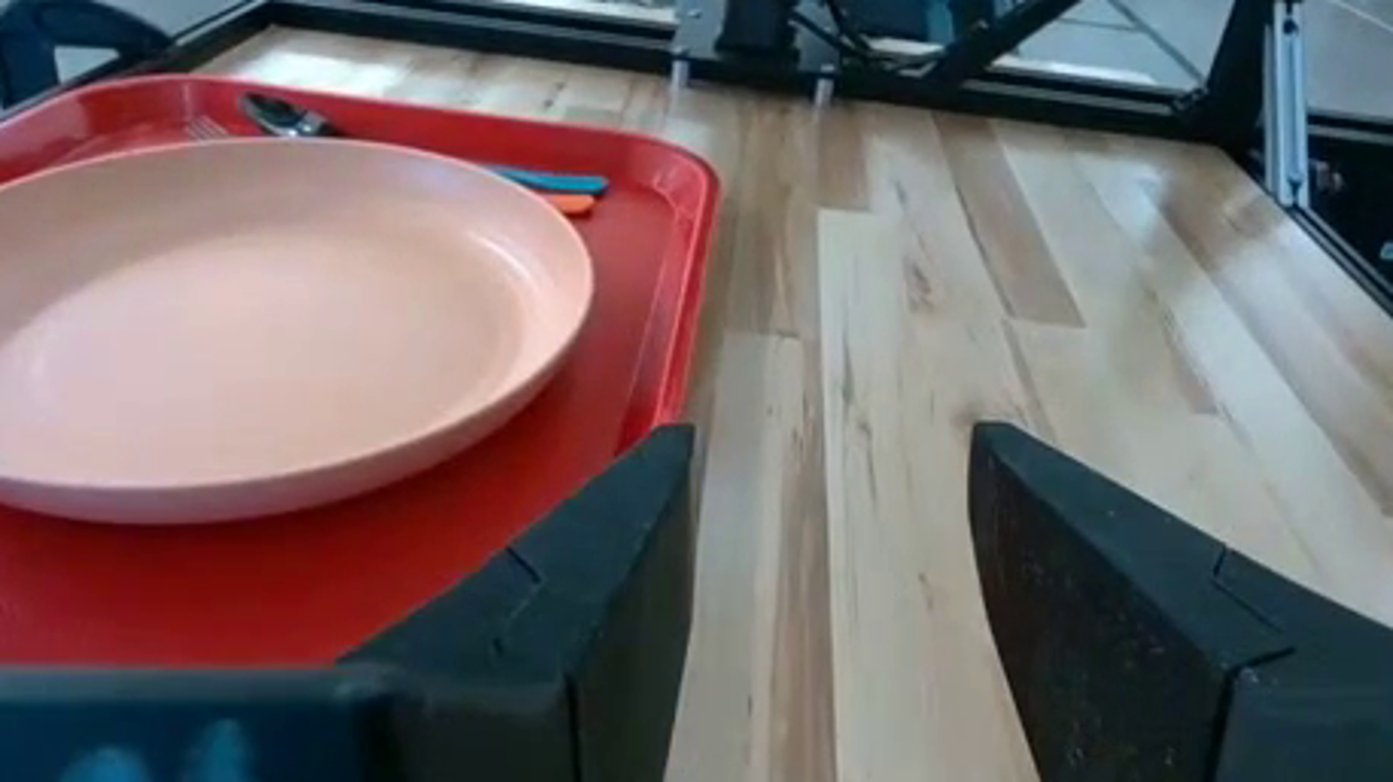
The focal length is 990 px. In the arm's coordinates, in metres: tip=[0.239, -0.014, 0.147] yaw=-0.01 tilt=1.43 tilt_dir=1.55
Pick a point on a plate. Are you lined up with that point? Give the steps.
Plate: pixel (190, 336)
Going straight down, the gripper lands: below the image
Error right in the image ≈ -0.216 m
Error up in the image ≈ 0.242 m
Image right, in the arm's axes = (cos(yaw), sin(yaw)) = (cos(-0.01), sin(-0.01)) = (1.000, -0.010)
Image up, in the arm's axes = (-sin(yaw), cos(yaw)) = (0.010, 1.000)
Move = error right × image right + error up × image up = -0.216 × (1.000, -0.010) + 0.242 × (0.010, 1.000) = (-0.214, 0.244) m
New position = tip + move = (0.239, -0.014) + (-0.214, 0.244) = (0.025, 0.230) m
Distance to move = √((-0.214)² + 0.244²) = 0.325 m
Lined up (within 0.02 m)? 0.325 ≥ 0.02, so no
